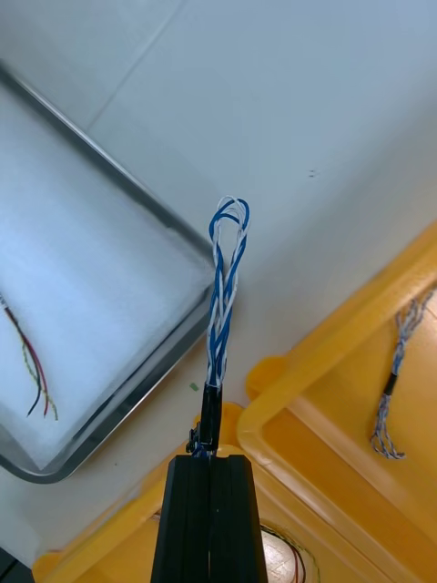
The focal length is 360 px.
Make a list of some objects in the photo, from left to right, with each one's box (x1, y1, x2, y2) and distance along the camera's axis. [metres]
silver metal tray: [0, 61, 212, 484], 0.271 m
red black wire: [0, 295, 57, 419], 0.299 m
yellow plastic bin: [33, 404, 389, 583], 0.348 m
yellow plastic bin: [238, 224, 437, 583], 0.298 m

